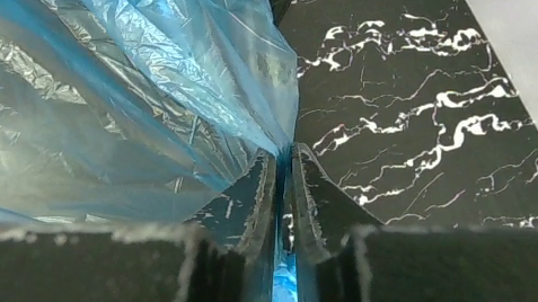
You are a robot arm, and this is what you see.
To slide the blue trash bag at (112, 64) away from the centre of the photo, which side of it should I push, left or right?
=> right
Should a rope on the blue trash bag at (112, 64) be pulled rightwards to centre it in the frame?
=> yes
